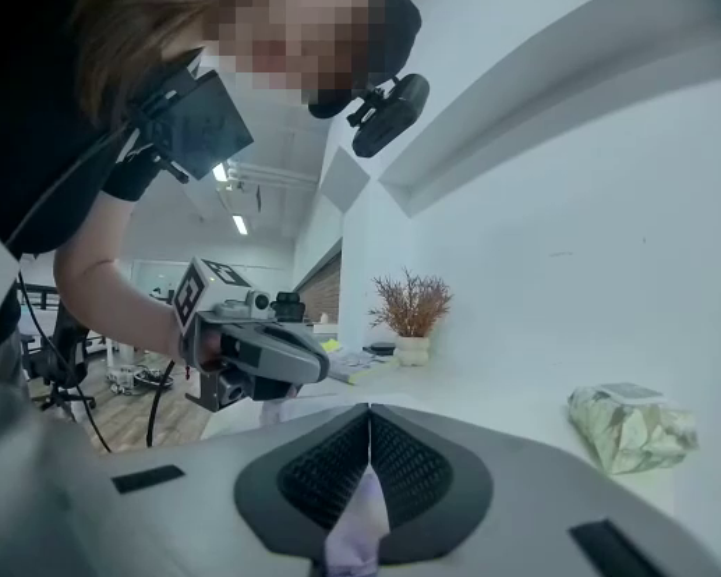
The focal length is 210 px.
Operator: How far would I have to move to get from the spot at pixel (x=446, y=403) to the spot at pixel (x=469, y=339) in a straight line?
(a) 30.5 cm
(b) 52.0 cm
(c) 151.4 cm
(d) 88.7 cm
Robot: a
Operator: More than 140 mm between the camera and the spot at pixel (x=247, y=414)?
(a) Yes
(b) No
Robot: a
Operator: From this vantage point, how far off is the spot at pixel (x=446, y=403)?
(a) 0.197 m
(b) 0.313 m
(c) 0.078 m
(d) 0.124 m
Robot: b
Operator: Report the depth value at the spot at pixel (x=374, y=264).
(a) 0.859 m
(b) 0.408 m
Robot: a
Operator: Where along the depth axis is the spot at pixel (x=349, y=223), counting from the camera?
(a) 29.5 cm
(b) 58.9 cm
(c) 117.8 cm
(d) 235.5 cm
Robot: c
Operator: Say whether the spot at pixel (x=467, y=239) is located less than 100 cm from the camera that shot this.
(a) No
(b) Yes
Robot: b
